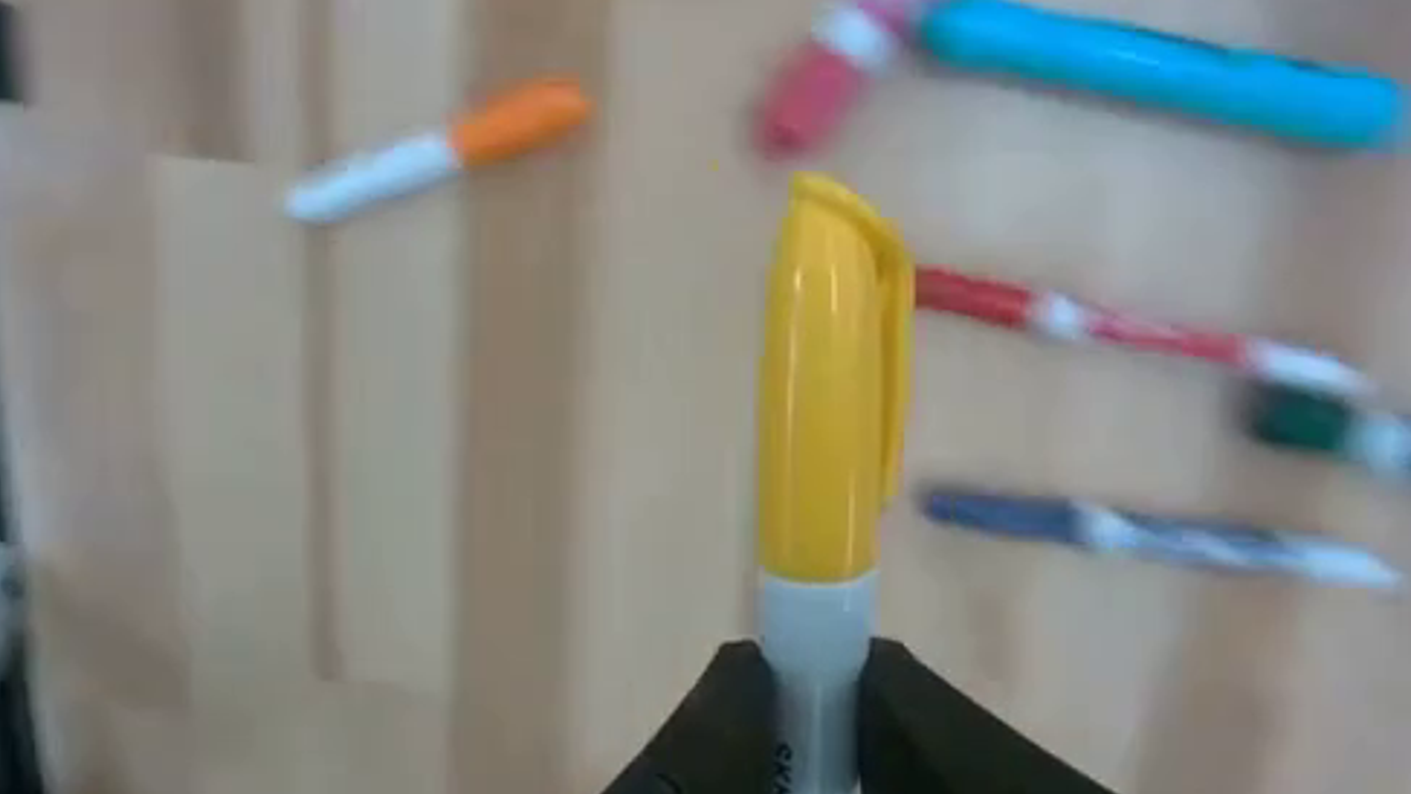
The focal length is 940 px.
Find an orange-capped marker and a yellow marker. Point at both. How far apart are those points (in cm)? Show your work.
Orange-capped marker: pixel (528, 117), depth: about 24.3 cm
Yellow marker: pixel (838, 320), depth: about 8.8 cm
Gap in the image plane: about 10.4 cm
Depth gap = 24.3 - 8.8 = 15.5 cm
Total distance = sqrt(gap in the image plane^2 + depth gap^2) = sqrt(10.4^2 + 15.5^2) = 18.7 cm
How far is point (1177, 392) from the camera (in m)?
0.252
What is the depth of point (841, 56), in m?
0.231
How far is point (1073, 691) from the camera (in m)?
0.279
